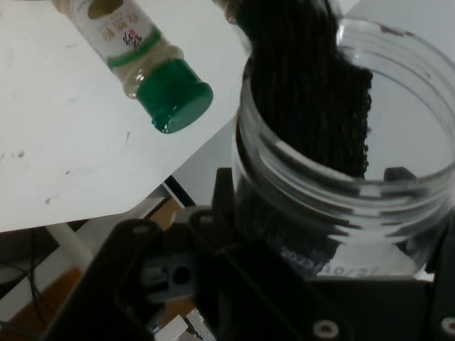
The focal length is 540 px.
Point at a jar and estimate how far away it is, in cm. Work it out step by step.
Pixel: (155, 77)
Edges: (111, 71), (160, 32)
Apparent size = √((160 - 111)² + (71 - 32)²) = 63 px
Physical size ≈ 3.3 cm
Depth = focal length × physical size / apparent size = 540 × 3.3 / 63 = 28.3 cm
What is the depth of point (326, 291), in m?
0.113
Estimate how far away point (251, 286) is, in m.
0.104
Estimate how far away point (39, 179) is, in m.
0.495
